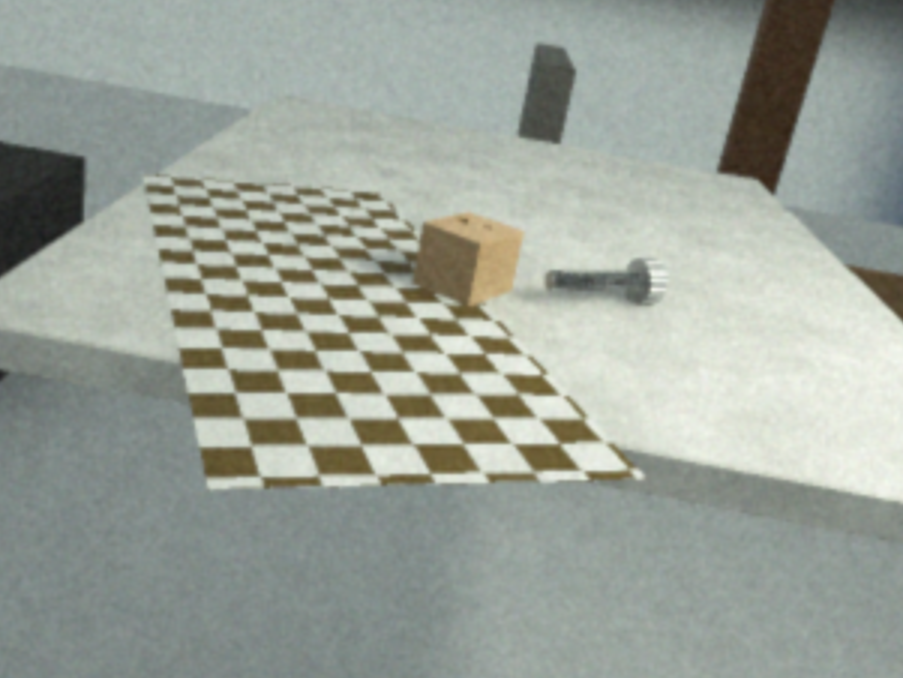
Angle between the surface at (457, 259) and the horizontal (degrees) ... 90°
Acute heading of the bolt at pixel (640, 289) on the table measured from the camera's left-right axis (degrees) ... 25°
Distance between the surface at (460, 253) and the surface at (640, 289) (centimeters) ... 16.4 centimeters
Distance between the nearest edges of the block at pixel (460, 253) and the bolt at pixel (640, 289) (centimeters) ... 2.3 centimeters
